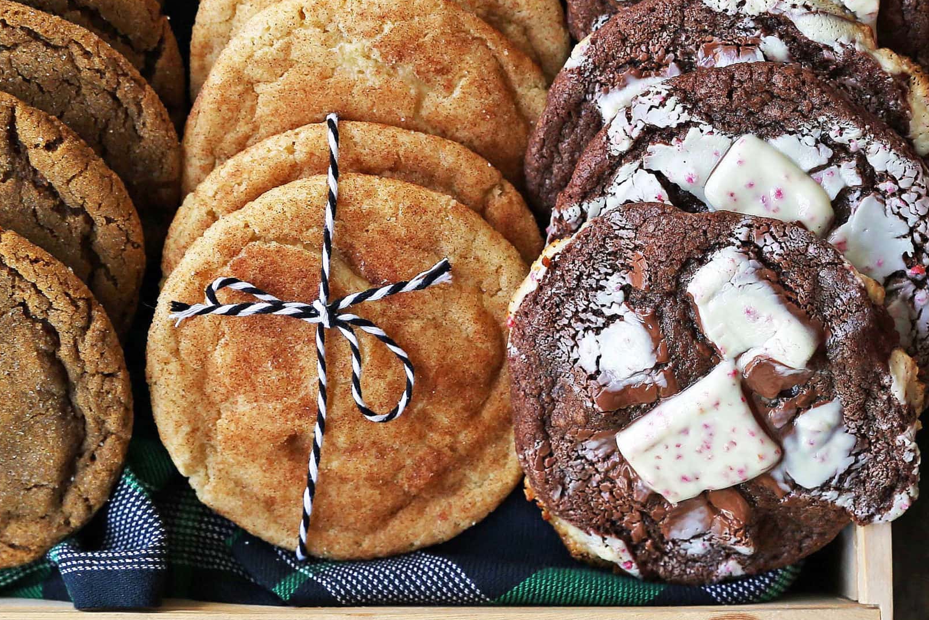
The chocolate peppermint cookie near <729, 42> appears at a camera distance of 48 centimetres.
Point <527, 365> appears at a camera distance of 48 centimetres.
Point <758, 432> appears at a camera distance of 47 centimetres.
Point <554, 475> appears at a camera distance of 49 centimetres.
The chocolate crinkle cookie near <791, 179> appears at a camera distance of 47 centimetres.
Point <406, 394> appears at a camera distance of 50 centimetres.
